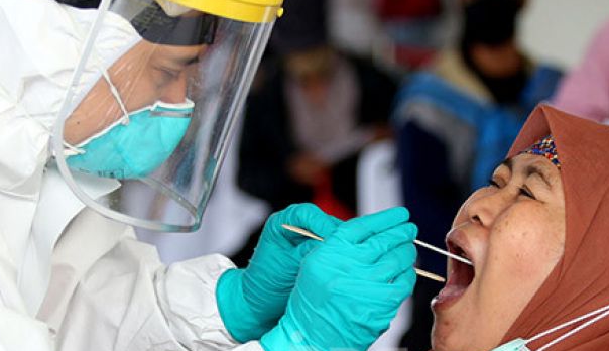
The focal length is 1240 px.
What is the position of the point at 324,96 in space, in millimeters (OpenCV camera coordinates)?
(68, -274, 4288)

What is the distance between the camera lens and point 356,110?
429 cm

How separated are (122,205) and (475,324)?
0.54 meters

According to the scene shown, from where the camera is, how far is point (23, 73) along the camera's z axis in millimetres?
1661

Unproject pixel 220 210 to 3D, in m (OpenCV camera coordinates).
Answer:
(-0.32, 0.13, 4.81)

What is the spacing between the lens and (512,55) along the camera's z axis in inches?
142

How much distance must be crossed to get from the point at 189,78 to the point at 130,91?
10 centimetres

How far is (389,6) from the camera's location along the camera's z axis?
9.45 m

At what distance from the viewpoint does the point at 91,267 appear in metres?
2.05

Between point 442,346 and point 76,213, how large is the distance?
571 millimetres

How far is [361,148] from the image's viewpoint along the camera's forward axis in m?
4.22

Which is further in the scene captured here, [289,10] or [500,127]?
[289,10]

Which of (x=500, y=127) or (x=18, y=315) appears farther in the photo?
(x=500, y=127)

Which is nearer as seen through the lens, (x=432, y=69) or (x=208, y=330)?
(x=208, y=330)

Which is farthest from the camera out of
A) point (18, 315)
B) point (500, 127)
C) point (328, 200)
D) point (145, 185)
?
point (328, 200)

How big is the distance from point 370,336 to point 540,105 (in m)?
0.48

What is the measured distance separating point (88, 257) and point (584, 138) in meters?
0.81

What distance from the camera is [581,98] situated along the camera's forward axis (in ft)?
9.40

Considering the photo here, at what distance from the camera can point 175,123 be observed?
181cm

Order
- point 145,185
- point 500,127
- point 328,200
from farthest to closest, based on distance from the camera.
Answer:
point 328,200 → point 500,127 → point 145,185

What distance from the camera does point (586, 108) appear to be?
9.35 ft

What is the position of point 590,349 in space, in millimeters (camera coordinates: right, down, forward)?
(395, 240, 1699)

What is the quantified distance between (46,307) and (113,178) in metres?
0.29
